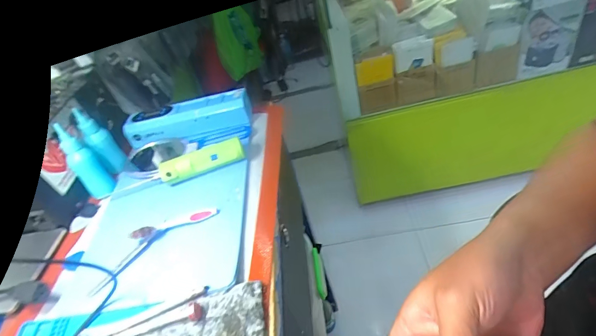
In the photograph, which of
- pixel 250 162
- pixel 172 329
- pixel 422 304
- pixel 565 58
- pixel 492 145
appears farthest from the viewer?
pixel 492 145

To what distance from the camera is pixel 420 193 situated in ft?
4.56

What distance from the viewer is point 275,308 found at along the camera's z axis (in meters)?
0.35

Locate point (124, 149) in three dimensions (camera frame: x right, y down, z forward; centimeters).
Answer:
(-29.2, -3.2, 58.4)

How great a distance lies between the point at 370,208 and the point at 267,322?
1107mm

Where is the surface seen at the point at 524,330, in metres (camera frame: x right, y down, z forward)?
(0.155, 0.111, 0.238)

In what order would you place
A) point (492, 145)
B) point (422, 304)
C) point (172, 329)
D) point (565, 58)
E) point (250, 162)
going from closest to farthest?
1. point (422, 304)
2. point (172, 329)
3. point (250, 162)
4. point (565, 58)
5. point (492, 145)

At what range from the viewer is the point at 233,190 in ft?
1.53

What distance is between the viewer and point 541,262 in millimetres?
253

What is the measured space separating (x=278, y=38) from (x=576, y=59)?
1580 mm

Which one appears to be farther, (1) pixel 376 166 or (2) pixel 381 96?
(1) pixel 376 166

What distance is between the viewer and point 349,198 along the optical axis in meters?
1.43

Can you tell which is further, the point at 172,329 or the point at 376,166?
the point at 376,166

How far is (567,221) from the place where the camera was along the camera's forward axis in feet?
0.95

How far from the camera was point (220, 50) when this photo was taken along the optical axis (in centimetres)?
150.9

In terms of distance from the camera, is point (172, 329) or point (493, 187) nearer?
point (172, 329)

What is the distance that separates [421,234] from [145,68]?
1.08 m

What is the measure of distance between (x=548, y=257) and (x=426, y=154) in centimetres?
105.5

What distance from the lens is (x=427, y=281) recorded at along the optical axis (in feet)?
0.83

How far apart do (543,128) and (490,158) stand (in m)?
0.19

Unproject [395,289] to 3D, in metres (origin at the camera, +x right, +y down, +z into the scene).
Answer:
(0.393, 0.489, 1.398)

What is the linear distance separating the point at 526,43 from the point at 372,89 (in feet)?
1.54

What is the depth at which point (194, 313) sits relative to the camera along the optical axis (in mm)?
336
